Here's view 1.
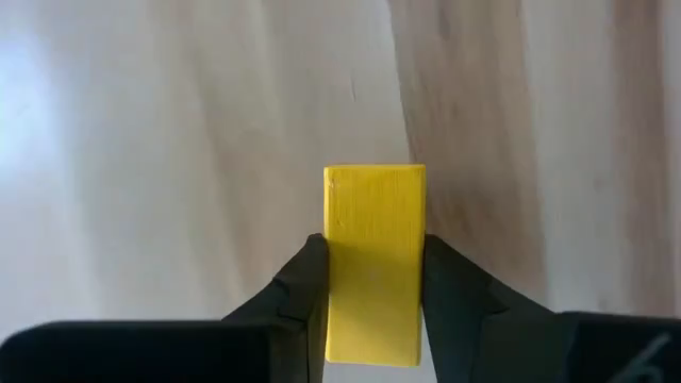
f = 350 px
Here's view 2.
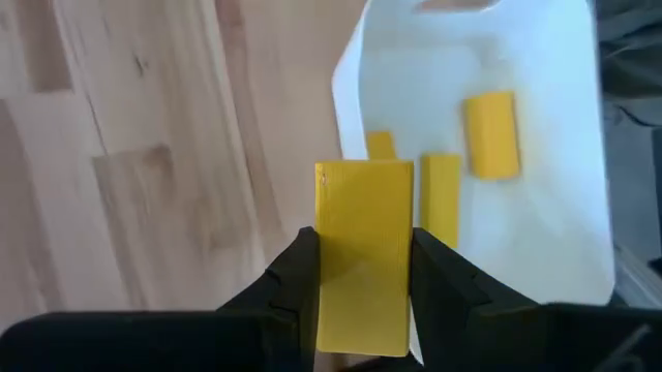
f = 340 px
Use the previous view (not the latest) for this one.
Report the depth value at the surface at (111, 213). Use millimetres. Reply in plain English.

The surface at (111, 213) is at a depth of 136 mm.

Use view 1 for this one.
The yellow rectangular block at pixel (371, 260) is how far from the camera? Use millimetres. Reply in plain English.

Measured from the camera, the yellow rectangular block at pixel (371, 260) is 96 mm away.

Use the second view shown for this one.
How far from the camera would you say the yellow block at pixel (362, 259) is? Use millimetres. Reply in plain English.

Along the camera's viewing axis, the yellow block at pixel (362, 259) is 97 mm out.

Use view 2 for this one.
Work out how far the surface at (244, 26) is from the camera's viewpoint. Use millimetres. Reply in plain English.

The distance between the lens and the surface at (244, 26) is 223 mm.

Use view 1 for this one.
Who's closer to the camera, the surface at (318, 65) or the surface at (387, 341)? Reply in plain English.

Between the surface at (318, 65) and the surface at (387, 341), the one closer to the camera is the surface at (387, 341).

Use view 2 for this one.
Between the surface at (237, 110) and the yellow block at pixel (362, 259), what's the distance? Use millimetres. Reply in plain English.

A string stretched from the surface at (237, 110) to the yellow block at pixel (362, 259) would measure 167 mm.

